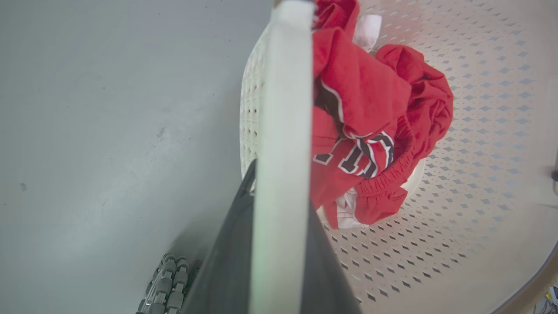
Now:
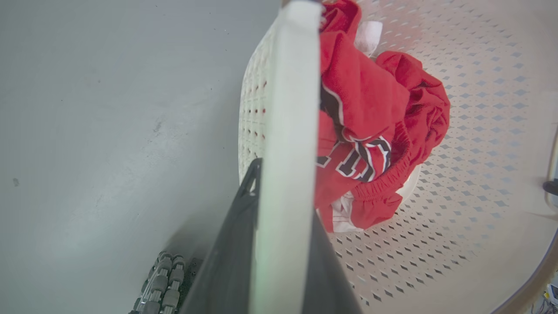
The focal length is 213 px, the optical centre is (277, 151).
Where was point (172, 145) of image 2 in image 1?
[175, 150]
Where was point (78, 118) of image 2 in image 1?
[83, 124]
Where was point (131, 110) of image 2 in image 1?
[135, 115]
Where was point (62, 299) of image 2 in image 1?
[67, 303]
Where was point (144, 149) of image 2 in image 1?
[147, 154]
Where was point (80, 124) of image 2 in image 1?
[85, 130]
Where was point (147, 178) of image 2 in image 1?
[151, 182]
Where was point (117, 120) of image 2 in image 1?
[121, 125]
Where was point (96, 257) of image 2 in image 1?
[101, 261]
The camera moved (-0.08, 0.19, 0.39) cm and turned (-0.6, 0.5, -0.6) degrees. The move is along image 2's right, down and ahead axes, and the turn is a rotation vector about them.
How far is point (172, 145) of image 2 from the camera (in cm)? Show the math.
Same point in image 1: (175, 150)
Lens distortion: small
Corrected for the turn = (175, 150) rotated by (0.6, -0.5, 0.6) degrees = (173, 147)
Disparity in y = 147 - 145 = 2 px, too small to triangulate
Estimated depth ≈ 36.0 cm
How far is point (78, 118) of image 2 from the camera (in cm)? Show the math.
Same point in image 1: (83, 124)
Lens distortion: too large to triangulate
Estimated depth ≈ 32.4 cm
